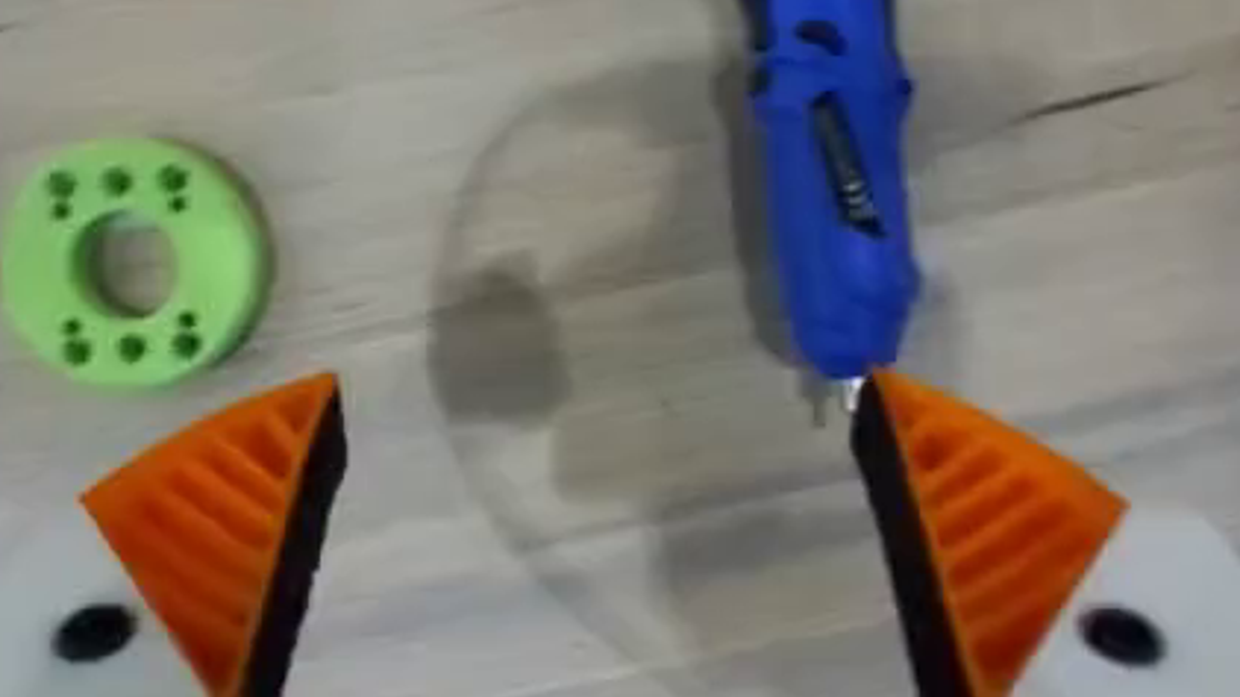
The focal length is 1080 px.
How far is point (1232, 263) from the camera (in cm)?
40.0
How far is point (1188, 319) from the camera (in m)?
0.402
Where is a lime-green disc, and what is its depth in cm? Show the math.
Pixel: (145, 180)
Endpoints: (1, 263), (271, 263)
Span in the image = 271 - 1 = 270 px
Real span ≈ 9.1 cm
Depth = focal length · real span / span in the image = 1080 · 9.1 / 270 = 36.4 cm
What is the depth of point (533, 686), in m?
0.413
